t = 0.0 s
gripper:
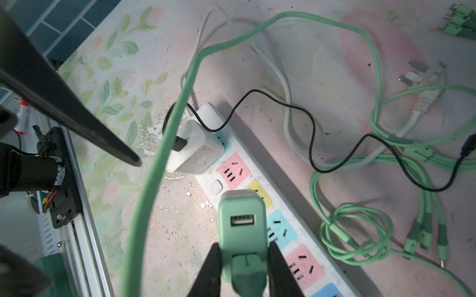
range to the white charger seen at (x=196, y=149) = 17.3 cm
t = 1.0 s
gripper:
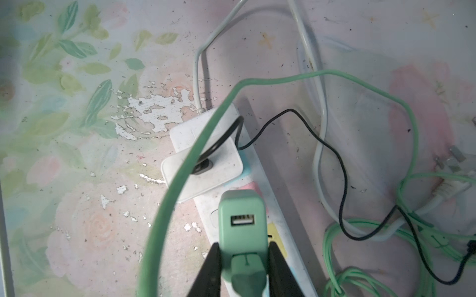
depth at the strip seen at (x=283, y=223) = 16.8 cm
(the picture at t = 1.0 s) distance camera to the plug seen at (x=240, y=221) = 8.7 cm
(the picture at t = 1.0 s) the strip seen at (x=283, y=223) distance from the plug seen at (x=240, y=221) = 9.7 cm
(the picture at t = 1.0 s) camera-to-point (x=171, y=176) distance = 11.6 cm
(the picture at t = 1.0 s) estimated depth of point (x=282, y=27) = 22.6 cm
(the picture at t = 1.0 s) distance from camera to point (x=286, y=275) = 6.8 cm
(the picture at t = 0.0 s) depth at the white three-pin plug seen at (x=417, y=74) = 19.3 cm
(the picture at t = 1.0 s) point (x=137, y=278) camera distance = 19.3 cm
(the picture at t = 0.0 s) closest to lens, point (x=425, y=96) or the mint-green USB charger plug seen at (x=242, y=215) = the mint-green USB charger plug seen at (x=242, y=215)
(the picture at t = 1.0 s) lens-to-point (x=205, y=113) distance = 18.1 cm
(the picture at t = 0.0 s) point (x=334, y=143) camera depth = 21.6 cm
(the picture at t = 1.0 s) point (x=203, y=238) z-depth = 19.6 cm
